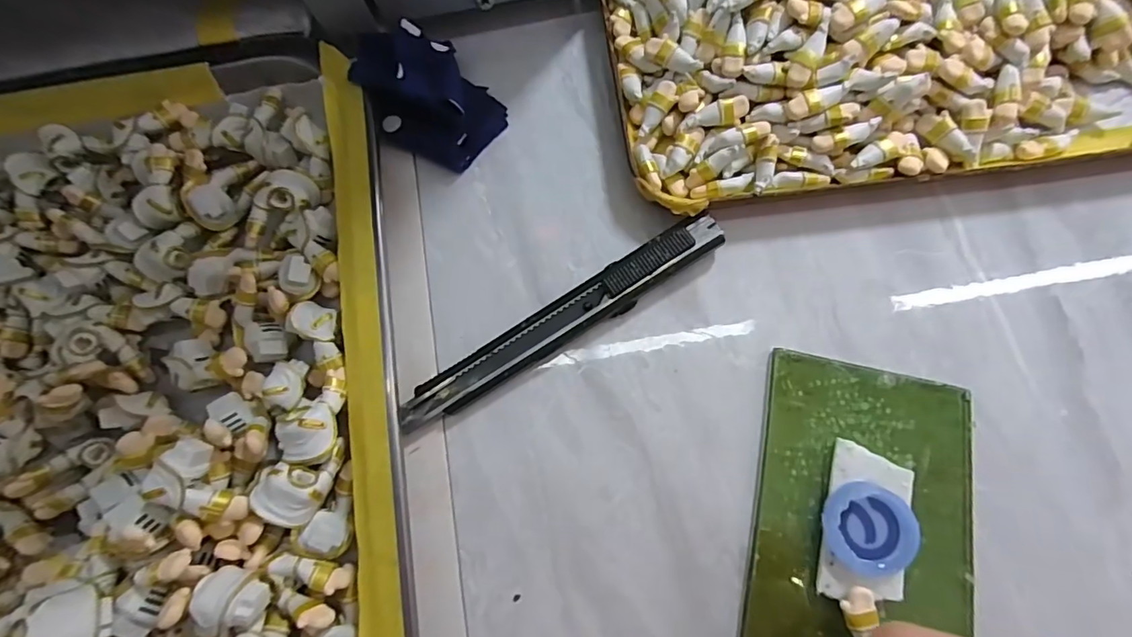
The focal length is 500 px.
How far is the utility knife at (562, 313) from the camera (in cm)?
18.0
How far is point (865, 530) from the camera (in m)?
0.154
